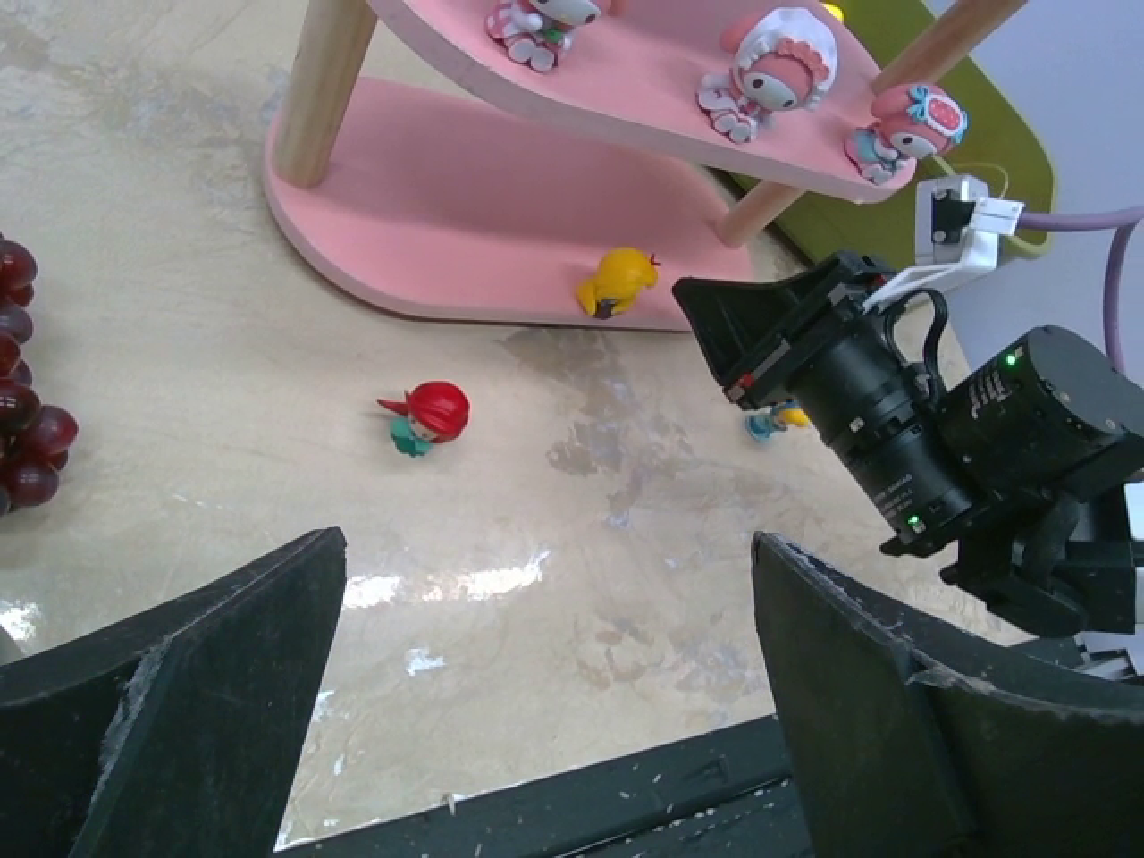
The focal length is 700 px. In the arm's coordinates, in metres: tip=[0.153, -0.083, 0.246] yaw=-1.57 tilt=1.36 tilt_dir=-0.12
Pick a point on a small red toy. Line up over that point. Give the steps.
Small red toy: at (435, 410)
Spot straight below the gripper: (314, 688)
Offset right in the picture ≈ 0.030 m
Offset up in the picture ≈ 0.138 m
Picture right, in the arm's axes = (cos(yaw), sin(yaw)) = (cos(-1.57), sin(-1.57)) = (0.001, -1.000)
Picture up, in the arm's axes = (-sin(yaw), cos(yaw)) = (1.000, 0.001)
Move = offset right · picture right + offset up · picture up = 0.030 · (0.001, -1.000) + 0.138 · (1.000, 0.001) = (0.138, -0.030) m
Target = tip + move = (0.153, -0.083) + (0.138, -0.030) = (0.291, -0.113) m
Length of the move = √(0.138² + (-0.030)²) = 0.141 m
Already lined up (within 0.02 m)? 0.141 ≥ 0.02, so no
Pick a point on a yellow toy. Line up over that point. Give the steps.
Yellow toy: at (626, 272)
Spot straight below the gripper: (314, 688)
Offset right in the picture ≈ 0.136 m
Offset up in the picture ≈ 0.254 m
Picture right, in the arm's axes = (cos(yaw), sin(yaw)) = (cos(-1.57), sin(-1.57)) = (0.001, -1.000)
Picture up, in the arm's axes = (-sin(yaw), cos(yaw)) = (1.000, 0.001)
Move = offset right · picture right + offset up · picture up = 0.136 · (0.001, -1.000) + 0.254 · (1.000, 0.001) = (0.254, -0.136) m
Target = tip + move = (0.153, -0.083) + (0.254, -0.136) = (0.407, -0.219) m
Length of the move = √(0.254² + (-0.136)²) = 0.288 m
Already lined up (within 0.02 m)? 0.288 ≥ 0.02, so no
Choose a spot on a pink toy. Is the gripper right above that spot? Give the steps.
Pink toy: at (783, 70)
Spot straight below the gripper: (314, 688)
Offset right in the picture ≈ 0.115 m
Offset up in the picture ≈ 0.244 m
Picture right, in the arm's axes = (cos(yaw), sin(yaw)) = (cos(-1.57), sin(-1.57)) = (0.001, -1.000)
Picture up, in the arm's axes = (-sin(yaw), cos(yaw)) = (1.000, 0.001)
Move = offset right · picture right + offset up · picture up = 0.115 · (0.001, -1.000) + 0.244 · (1.000, 0.001) = (0.244, -0.115) m
Target = tip + move = (0.153, -0.083) + (0.244, -0.115) = (0.397, -0.198) m
Length of the move = √(0.244² + (-0.115)²) = 0.270 m
Lined up (within 0.02 m)? 0.270 ≥ 0.02, so no
